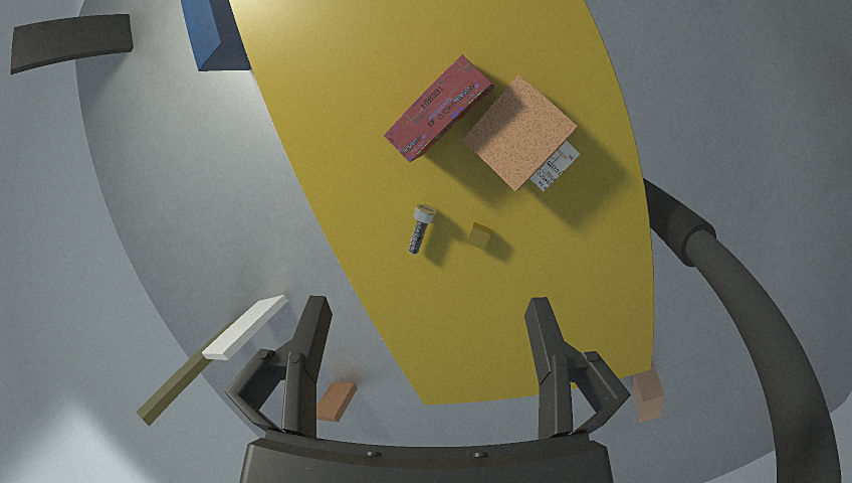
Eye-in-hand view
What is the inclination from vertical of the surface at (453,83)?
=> around 90°
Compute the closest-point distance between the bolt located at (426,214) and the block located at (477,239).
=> around 2.5 inches
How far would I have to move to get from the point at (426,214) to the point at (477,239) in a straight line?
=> around 3.7 inches
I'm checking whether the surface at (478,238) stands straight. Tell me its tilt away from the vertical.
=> around 90°
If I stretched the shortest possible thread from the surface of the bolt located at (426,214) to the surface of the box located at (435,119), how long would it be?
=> around 3.2 inches
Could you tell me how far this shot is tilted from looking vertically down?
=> around 29°
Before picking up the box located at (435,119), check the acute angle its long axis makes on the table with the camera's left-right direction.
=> around 45°
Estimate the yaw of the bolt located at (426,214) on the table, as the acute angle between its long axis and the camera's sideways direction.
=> around 73°
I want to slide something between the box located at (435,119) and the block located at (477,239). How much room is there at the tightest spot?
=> around 5.6 inches
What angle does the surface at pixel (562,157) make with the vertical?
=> around 90°
